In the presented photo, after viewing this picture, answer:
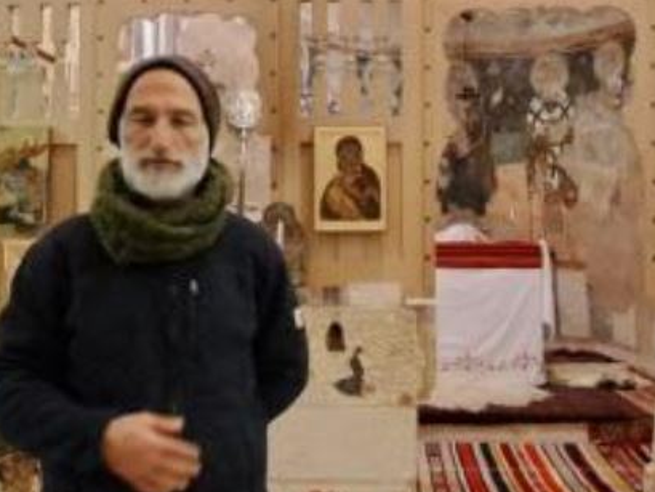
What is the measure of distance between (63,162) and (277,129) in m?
0.96

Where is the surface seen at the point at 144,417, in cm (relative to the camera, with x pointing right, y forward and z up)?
(-36, 204, -34)

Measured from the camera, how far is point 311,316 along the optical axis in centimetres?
411

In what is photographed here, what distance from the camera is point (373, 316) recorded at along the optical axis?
161 inches

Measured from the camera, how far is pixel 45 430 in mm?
2072

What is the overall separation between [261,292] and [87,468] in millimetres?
539

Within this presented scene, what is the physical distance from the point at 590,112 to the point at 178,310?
9.44m

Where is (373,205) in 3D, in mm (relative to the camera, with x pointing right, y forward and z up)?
(204, 4218, 173)

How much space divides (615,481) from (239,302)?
157 inches

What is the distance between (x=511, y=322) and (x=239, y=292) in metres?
6.70

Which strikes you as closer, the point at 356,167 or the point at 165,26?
the point at 356,167

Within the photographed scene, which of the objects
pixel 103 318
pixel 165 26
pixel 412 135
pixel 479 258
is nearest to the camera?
pixel 103 318

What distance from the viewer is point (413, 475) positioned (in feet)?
13.5

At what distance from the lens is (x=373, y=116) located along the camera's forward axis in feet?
13.9

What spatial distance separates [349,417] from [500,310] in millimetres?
4805

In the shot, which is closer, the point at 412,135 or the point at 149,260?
the point at 149,260

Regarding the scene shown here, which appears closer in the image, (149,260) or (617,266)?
(149,260)

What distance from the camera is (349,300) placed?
425cm

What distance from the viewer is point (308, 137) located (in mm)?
4305

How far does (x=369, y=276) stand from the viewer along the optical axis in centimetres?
428

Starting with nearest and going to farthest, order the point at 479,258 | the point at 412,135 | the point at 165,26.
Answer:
the point at 412,135 < the point at 165,26 < the point at 479,258

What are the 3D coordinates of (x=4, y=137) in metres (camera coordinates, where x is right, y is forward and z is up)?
(-1.39, 4.43, 0.48)

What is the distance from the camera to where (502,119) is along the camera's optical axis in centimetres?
1113
